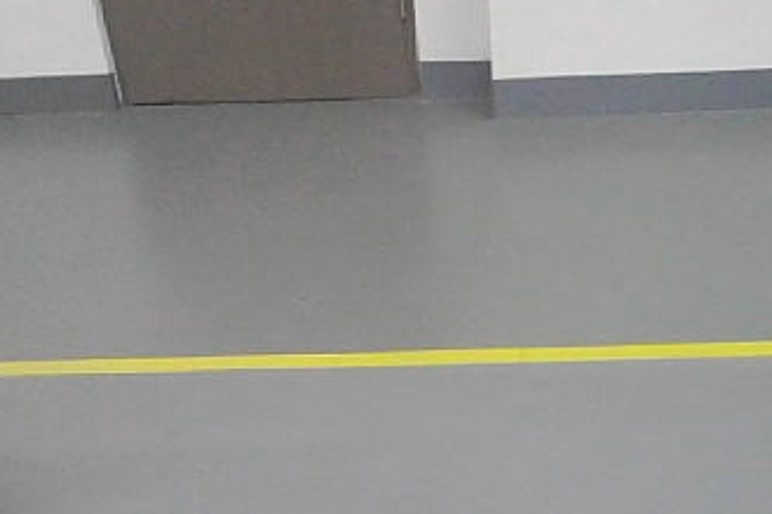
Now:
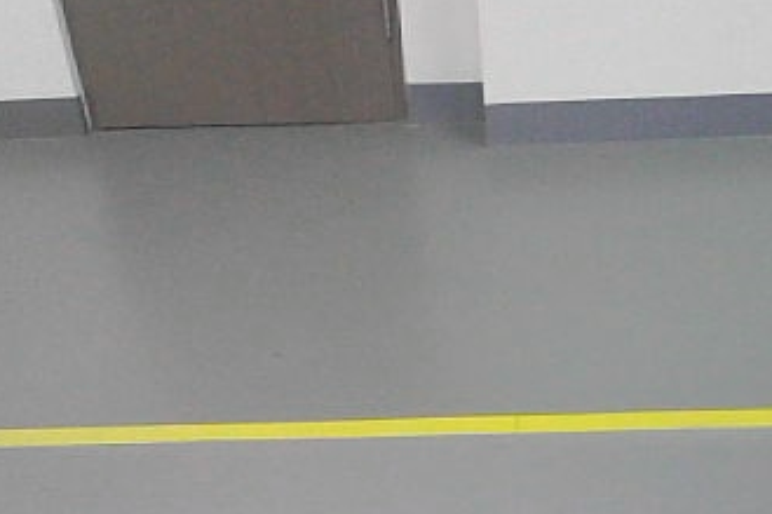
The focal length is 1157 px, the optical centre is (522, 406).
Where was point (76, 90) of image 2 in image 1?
[109, 67]
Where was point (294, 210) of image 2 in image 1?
[316, 175]
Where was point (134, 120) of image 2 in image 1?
[163, 96]
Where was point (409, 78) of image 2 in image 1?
[422, 56]
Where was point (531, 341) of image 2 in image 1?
[536, 286]
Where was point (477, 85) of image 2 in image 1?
[486, 63]
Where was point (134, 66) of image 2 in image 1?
[164, 45]
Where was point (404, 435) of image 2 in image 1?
[421, 364]
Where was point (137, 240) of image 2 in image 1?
[171, 202]
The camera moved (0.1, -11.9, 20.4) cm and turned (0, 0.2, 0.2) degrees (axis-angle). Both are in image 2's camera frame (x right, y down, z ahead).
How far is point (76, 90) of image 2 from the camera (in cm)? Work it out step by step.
In image 1: (109, 67)
Lens distortion: small
Corrected for the turn = (109, 67) rotated by (0, -0.2, -0.2) degrees = (103, 68)
Parallax in x = 103 - 76 = 27 px
Pixels from centre = 103 - 522 = -419 px
Depth = (focal length * move right - pixels from centre * move ahead) / parallax = (1157 * 0.1 - (-419) * 20.4) / 27 = (115.7 - (-8547.6)) / 27 = 8663.3 / 27 = 320.9 cm
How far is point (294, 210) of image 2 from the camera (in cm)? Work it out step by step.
In image 1: (316, 175)
Lens distortion: small
Corrected for the turn = (316, 175) rotated by (0, -0.2, -0.2) degrees = (311, 176)
Parallax in y = 176 - 210 = -34 px
Pixels from centre = 176 - 406 = -230 px
Depth = (focal length * move down - pixels from centre * move ahead) / parallax = (1157 * (-11.9) - (-230) * 20.4) / (-34) = (-13768.3 - (-4692)) / (-34) = -9076.3 / (-34) = 266.9 cm
